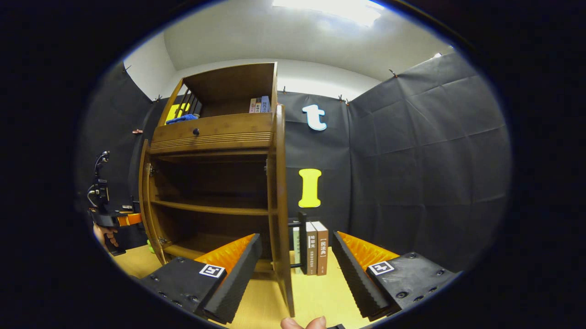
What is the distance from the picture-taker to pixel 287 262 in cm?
16.5

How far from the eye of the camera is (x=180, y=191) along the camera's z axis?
0.653 meters

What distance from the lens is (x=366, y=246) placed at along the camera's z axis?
0.095m

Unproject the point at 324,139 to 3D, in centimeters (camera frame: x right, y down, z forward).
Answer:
(25.2, -27.2, 117.4)

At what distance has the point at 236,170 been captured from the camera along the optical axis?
84.3 cm

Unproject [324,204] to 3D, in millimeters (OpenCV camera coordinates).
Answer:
(240, 331, 1104)

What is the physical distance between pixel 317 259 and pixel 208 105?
1.261 meters

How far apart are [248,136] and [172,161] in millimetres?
491

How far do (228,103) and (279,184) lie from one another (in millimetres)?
1003

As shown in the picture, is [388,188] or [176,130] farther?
[388,188]

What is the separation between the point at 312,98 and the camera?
124.7 cm

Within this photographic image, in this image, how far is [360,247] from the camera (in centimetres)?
9.7

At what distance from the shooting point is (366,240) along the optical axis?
2.908 ft

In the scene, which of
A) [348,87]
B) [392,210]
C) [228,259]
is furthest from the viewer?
[348,87]

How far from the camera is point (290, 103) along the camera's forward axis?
1.191 metres

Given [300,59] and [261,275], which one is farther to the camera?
[300,59]

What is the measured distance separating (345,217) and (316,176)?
0.475m

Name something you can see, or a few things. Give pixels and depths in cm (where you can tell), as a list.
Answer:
- small knob (196, 132): 43.5 cm
- wooden table (316, 297)
